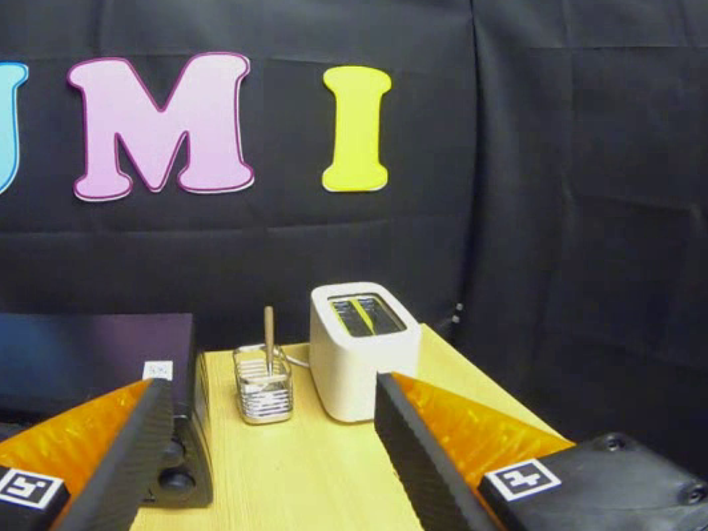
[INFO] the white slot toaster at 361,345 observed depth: 0.540 metres
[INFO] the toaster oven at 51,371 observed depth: 0.359 metres
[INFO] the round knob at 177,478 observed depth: 0.377 metres
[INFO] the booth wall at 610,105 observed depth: 0.853 metres
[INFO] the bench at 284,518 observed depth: 0.399 metres
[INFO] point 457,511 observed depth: 0.080 metres
